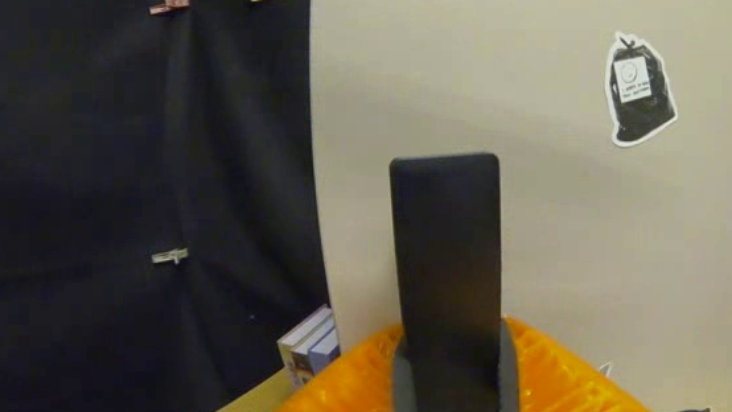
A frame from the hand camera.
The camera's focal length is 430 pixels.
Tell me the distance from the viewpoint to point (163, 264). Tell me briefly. The camera is separated from point (163, 264) by 890 mm.
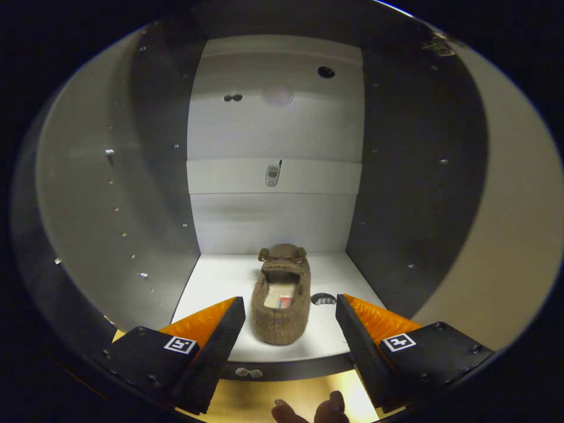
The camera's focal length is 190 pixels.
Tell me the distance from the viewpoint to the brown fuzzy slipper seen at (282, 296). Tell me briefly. The camera is separated from the brown fuzzy slipper seen at (282, 296) by 273 mm.
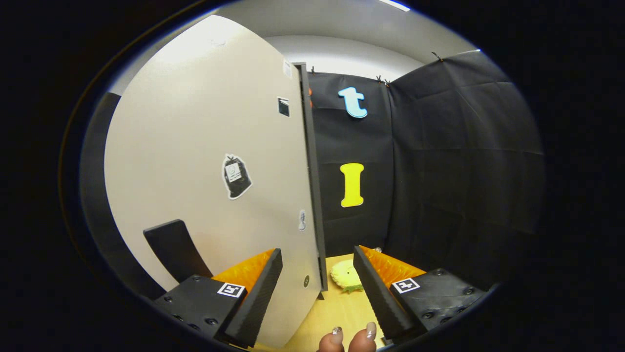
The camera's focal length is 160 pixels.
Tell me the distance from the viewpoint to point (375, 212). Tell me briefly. The camera is separated from point (375, 212) by 1040 mm.
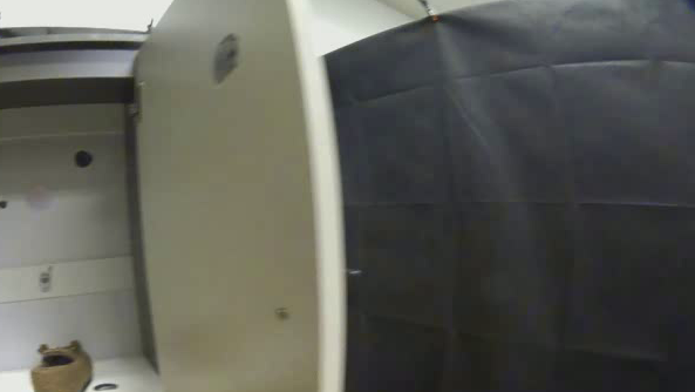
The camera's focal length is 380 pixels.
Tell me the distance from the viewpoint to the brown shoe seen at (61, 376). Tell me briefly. The camera is separated from the brown shoe seen at (61, 376) by 353 mm.
